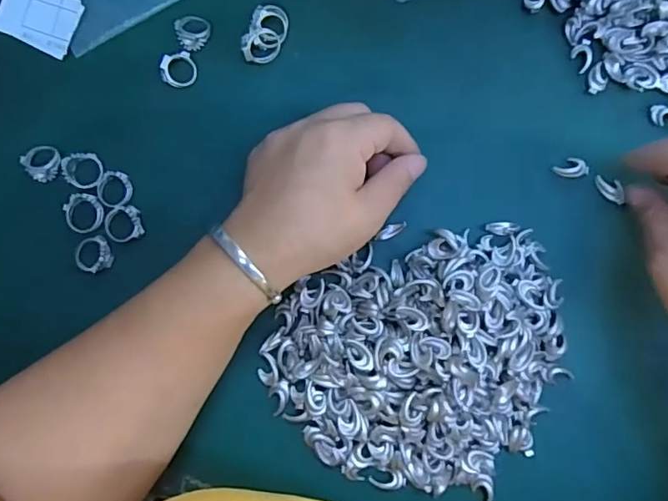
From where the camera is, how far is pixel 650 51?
31.5cm

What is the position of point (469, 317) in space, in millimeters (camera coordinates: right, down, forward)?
(73, 36, 287)

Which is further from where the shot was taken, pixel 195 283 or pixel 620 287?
pixel 620 287

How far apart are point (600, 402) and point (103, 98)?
351 mm

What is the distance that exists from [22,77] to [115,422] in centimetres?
22.5

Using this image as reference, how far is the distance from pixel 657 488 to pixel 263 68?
1.113ft

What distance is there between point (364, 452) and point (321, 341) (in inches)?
2.65

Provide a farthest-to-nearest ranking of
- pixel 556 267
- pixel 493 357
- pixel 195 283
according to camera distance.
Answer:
pixel 556 267 → pixel 493 357 → pixel 195 283

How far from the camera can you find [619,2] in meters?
0.31

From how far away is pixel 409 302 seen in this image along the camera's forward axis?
0.30 meters

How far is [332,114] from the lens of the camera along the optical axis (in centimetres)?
27.5

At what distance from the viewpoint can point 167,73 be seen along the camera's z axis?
0.31m

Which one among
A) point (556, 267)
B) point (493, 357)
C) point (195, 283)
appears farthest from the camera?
point (556, 267)

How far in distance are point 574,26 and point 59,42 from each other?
1.059 ft

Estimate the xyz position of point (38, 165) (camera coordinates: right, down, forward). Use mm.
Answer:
(-181, -52, 311)

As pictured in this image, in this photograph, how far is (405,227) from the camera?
31.2 cm

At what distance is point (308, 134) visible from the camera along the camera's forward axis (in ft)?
0.85

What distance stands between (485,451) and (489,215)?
0.446ft

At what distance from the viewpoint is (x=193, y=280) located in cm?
25.1

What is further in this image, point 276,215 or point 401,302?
point 401,302

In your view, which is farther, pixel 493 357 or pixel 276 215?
pixel 493 357

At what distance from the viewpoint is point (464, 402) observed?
0.29 meters

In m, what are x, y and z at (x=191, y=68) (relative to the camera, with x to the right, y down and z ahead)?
(-0.089, -0.115, 0.318)
